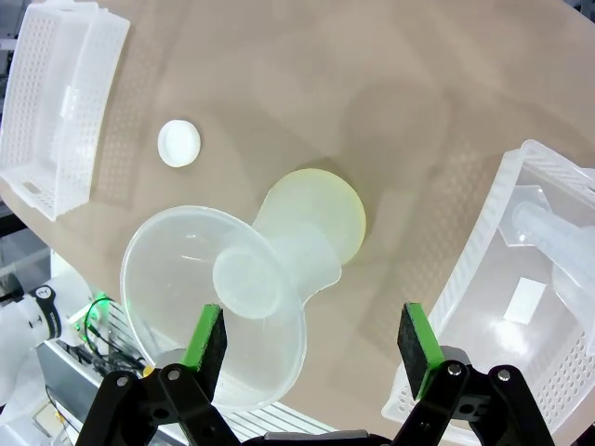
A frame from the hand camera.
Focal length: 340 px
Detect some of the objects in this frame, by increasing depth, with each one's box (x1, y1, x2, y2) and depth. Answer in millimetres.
- clear plastic funnel: [512, 202, 595, 355], 163 mm
- white plastic basket: [382, 140, 595, 433], 300 mm
- white bottle cap: [157, 120, 201, 167], 357 mm
- white plastic basket: [0, 0, 129, 220], 384 mm

